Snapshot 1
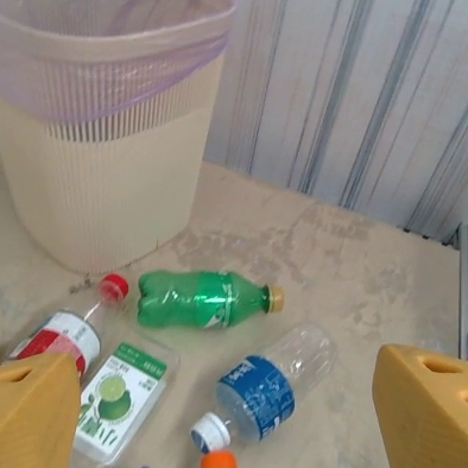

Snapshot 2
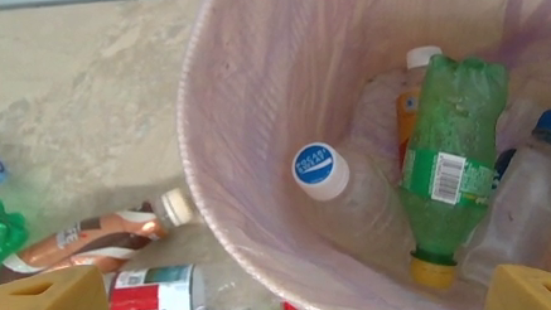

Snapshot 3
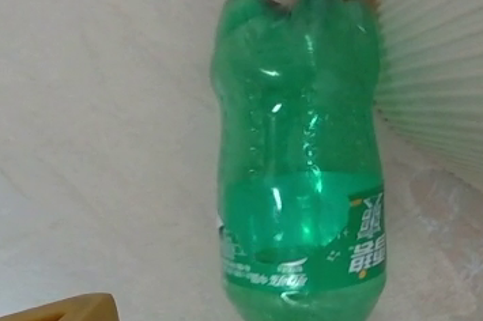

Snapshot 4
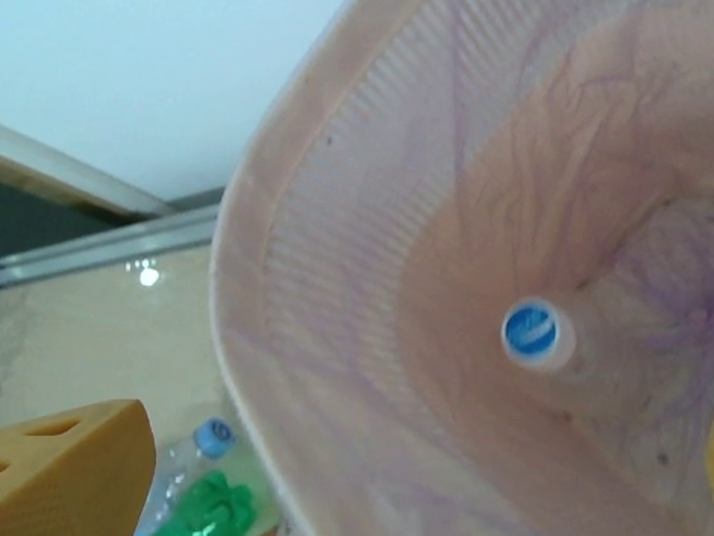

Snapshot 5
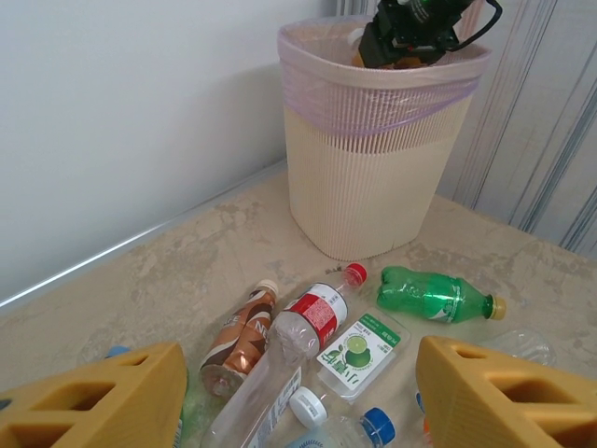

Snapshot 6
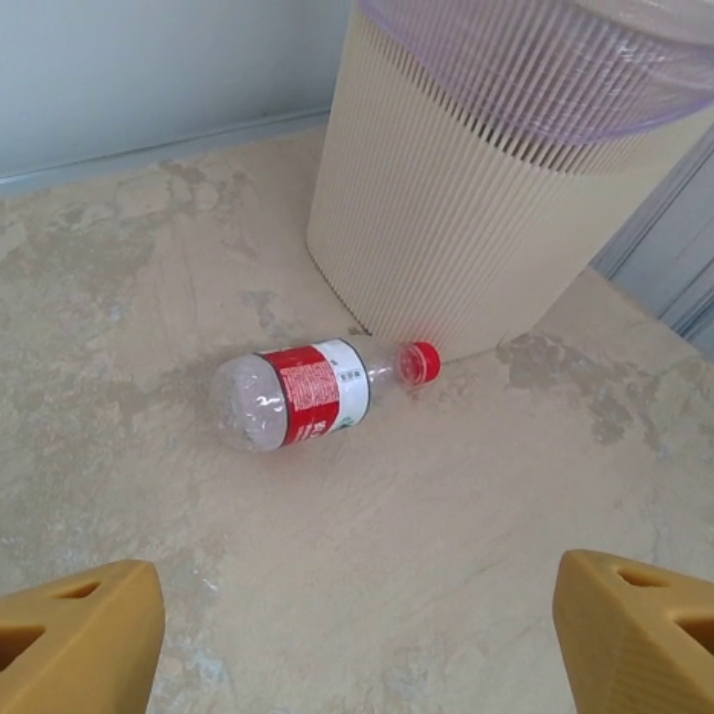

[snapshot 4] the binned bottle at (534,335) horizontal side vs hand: Right
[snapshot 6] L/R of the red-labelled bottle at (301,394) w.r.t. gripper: Left
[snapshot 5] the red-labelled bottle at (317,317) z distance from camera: 41 centimeters
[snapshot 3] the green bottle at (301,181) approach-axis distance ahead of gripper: 8 centimeters
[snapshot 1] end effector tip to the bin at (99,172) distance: 39 centimeters
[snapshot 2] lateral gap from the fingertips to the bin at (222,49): Left by 3 centimeters
